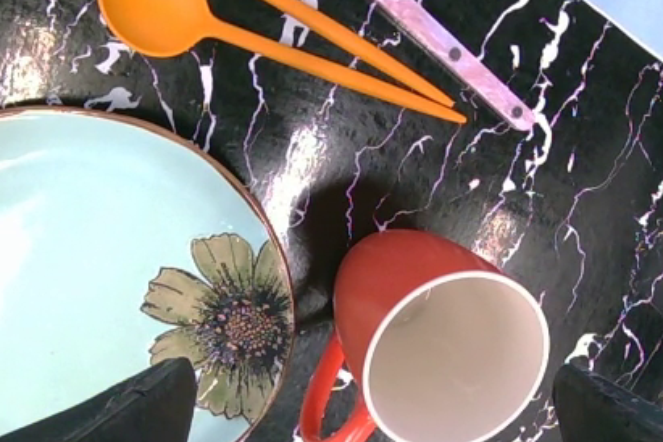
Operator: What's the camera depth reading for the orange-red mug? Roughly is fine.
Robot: about 329 mm
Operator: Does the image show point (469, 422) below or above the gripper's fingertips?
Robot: below
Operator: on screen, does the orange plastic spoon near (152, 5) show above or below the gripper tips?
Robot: above
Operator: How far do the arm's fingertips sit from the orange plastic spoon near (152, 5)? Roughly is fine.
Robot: about 199 mm
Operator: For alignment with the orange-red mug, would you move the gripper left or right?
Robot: right
